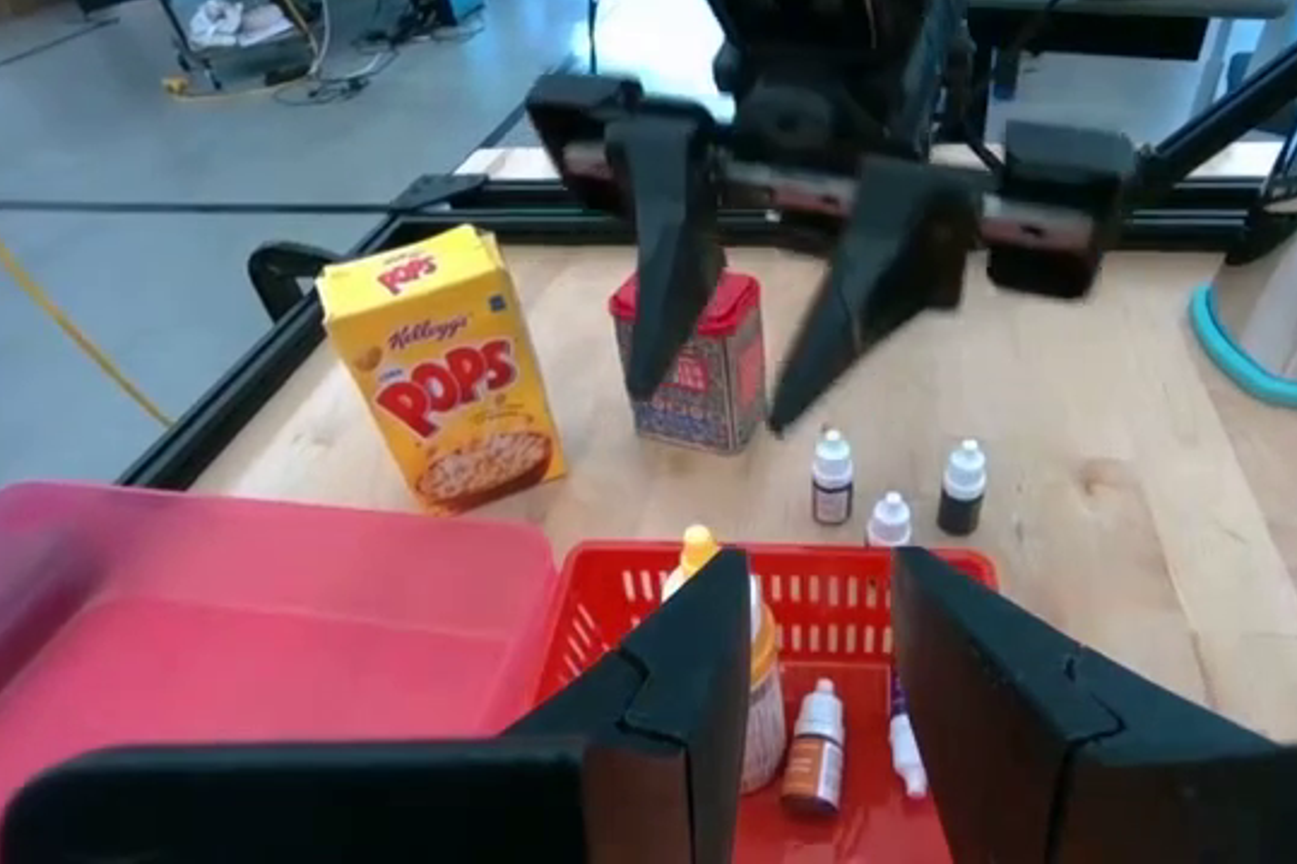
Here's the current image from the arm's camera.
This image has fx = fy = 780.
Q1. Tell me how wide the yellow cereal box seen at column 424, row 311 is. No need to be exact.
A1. around 7 centimeters

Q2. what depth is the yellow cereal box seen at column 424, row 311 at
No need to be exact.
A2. around 31 centimeters

